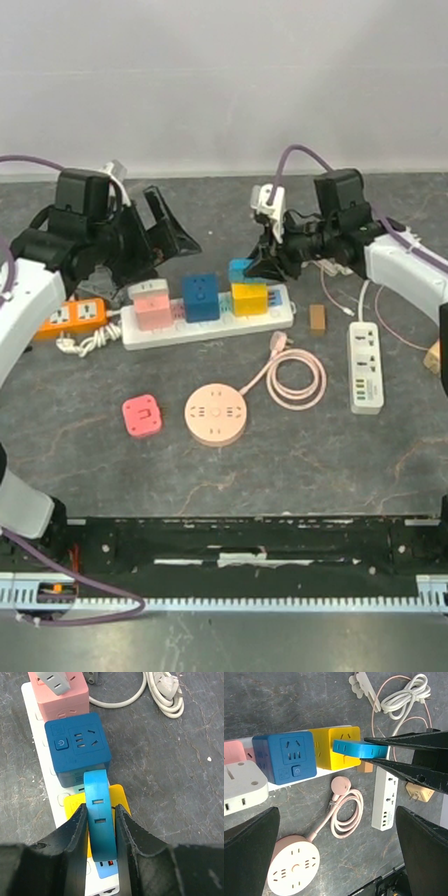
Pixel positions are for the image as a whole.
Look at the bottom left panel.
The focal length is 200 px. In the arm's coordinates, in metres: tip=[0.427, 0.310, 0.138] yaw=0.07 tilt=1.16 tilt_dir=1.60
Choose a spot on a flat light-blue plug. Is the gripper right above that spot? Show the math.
Flat light-blue plug: at (95, 789)
Spot straight below the gripper: (102, 807)
Offset right in the image: about -0.005 m
Offset up in the image: about 0.009 m
Image right, in the arm's axes = (cos(yaw), sin(yaw)) = (cos(0.07), sin(0.07)) = (0.998, 0.070)
Image up, in the arm's axes = (-sin(yaw), cos(yaw)) = (-0.070, 0.998)
Move = offset right * image right + offset up * image up = -0.005 * (0.998, 0.070) + 0.009 * (-0.070, 0.998) = (-0.006, 0.009) m
New position = tip + move = (0.427, 0.310) + (-0.006, 0.009) = (0.421, 0.319) m
Distance to move = sqrt((-0.006)^2 + 0.009^2) = 0.011 m
Lined up (within 0.02 m)? 0.011 < 0.02, so yes
